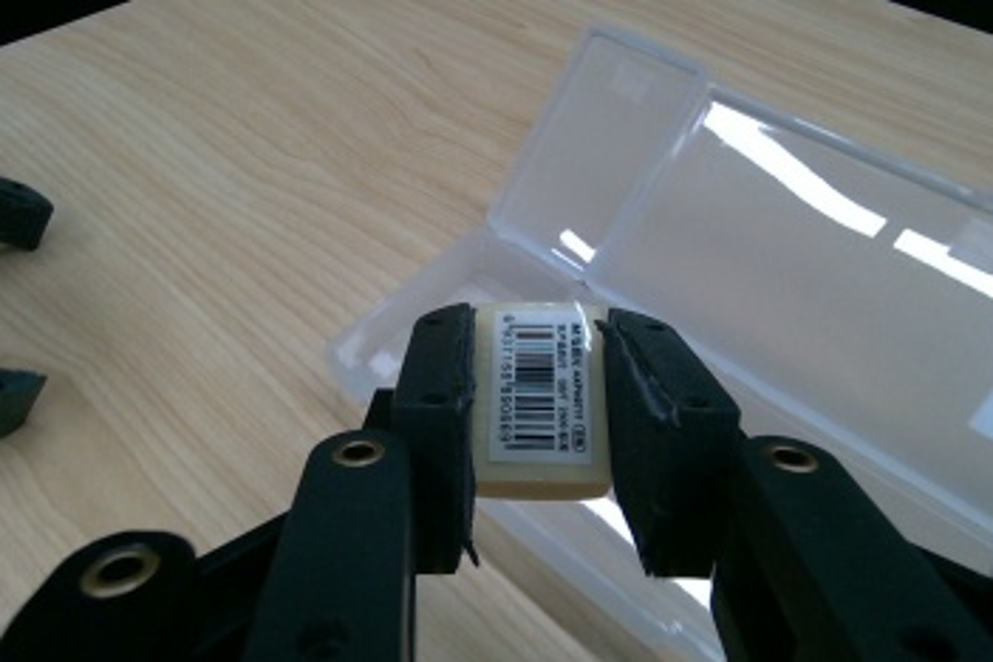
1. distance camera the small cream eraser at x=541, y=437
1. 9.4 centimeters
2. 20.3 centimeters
1
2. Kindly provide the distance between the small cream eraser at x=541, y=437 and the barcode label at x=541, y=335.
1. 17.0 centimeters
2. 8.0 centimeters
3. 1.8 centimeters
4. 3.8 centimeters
3
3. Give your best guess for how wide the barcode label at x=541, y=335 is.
1.5 centimeters.
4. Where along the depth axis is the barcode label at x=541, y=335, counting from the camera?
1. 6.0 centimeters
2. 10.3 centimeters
2
